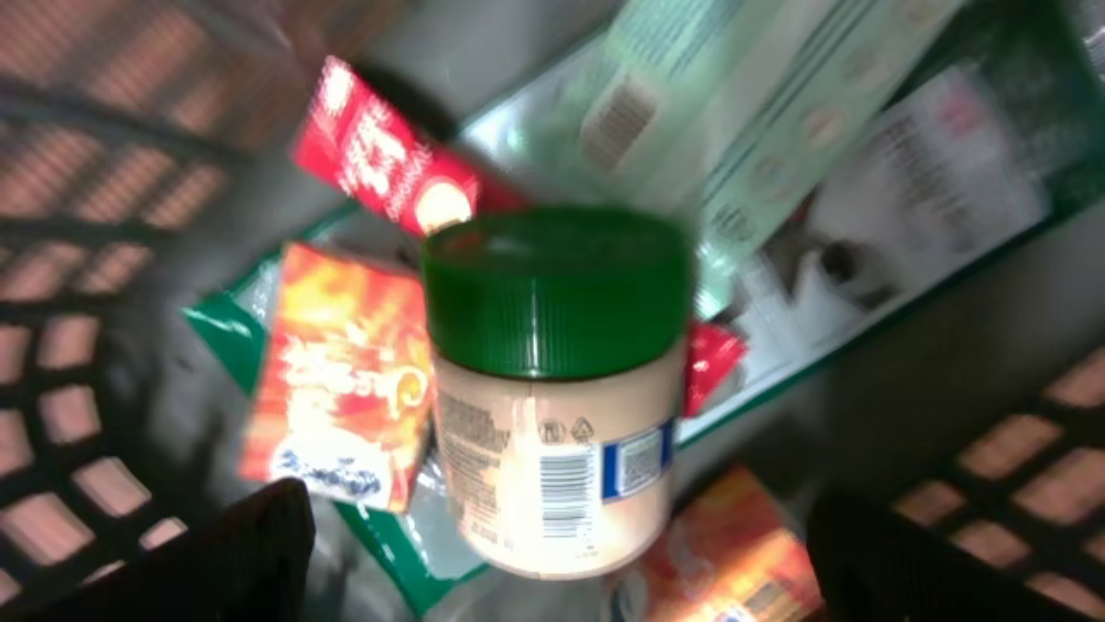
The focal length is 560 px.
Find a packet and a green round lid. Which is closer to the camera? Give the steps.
Packet: at (339, 425), depth ≈ 16.3 cm
Green round lid: at (558, 282), depth ≈ 12.2 cm
Compare the depths: 12.2 < 16.3
Closer to the camera: green round lid
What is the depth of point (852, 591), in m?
0.084
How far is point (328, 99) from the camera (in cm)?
16.9
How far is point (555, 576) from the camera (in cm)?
14.4
